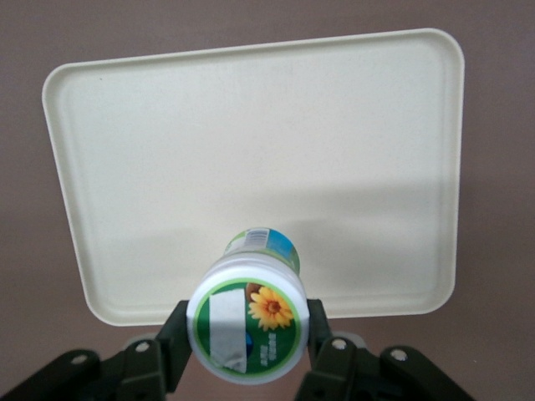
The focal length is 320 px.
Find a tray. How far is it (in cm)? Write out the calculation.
Pixel: (323, 141)
Edge pixels: (65, 205), (459, 167)
Size in pixels = √((459 - 65)² + (205 - 167)²) = 396 px
True size ≈ 39.1 cm
Distance = focal length · true size / size in pixels = 320 · 39.1 / 396 = 31.6 cm
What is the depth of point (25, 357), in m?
0.379
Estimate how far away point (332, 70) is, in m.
0.293
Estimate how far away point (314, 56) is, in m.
0.291
